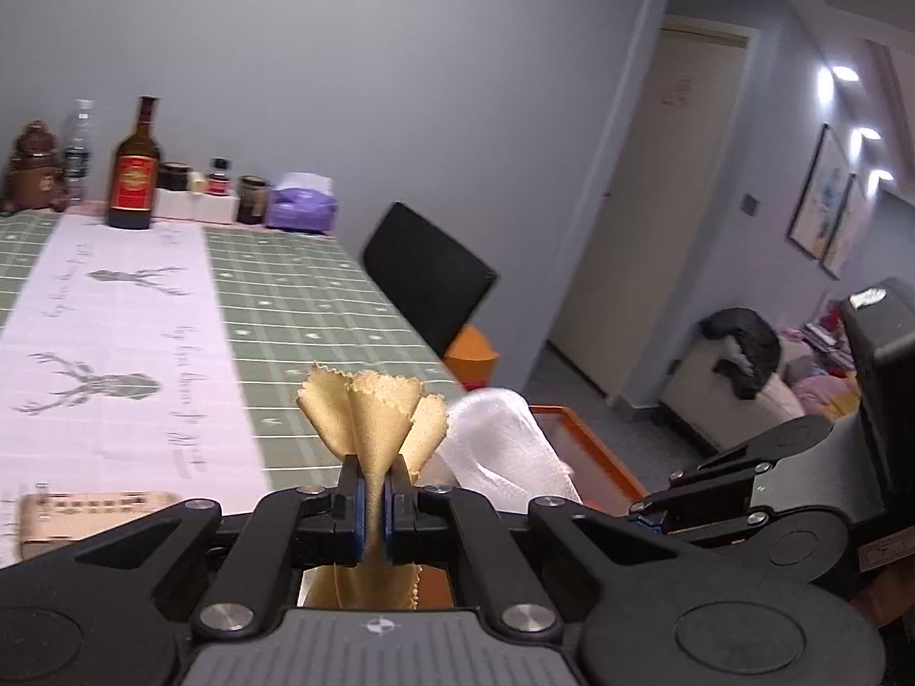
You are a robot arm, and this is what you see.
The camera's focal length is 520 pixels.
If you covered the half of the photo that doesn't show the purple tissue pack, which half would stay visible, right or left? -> left
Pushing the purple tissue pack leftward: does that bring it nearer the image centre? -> no
